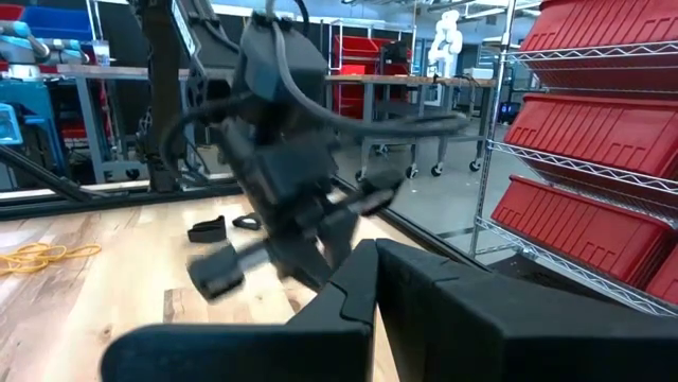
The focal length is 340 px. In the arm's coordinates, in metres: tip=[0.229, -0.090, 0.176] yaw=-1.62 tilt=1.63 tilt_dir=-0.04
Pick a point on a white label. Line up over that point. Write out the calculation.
White label: at (180, 20)
Spot straight below the gripper: below the picture
Offset right in the picture ~ -0.185 m
Offset up in the picture ~ 0.305 m
Picture right, in the arm's axes = (cos(yaw), sin(yaw)) = (cos(-1.62), sin(-1.62)) = (-0.049, -0.999)
Picture up, in the arm's axes = (-sin(yaw), cos(yaw)) = (0.999, -0.049)
Move = offset right * picture right + offset up * picture up = -0.185 * (-0.049, -0.999) + 0.305 * (0.999, -0.049) = (0.314, 0.170) m
Goal = tip + move = (0.229, -0.090) + (0.314, 0.170) = (0.543, 0.080) m
Length of the move = sqrt(0.314**2 + 0.170**2) = 0.357 m
Lined up to begin with (within 0.02 m)? 0.357 >= 0.02, so no
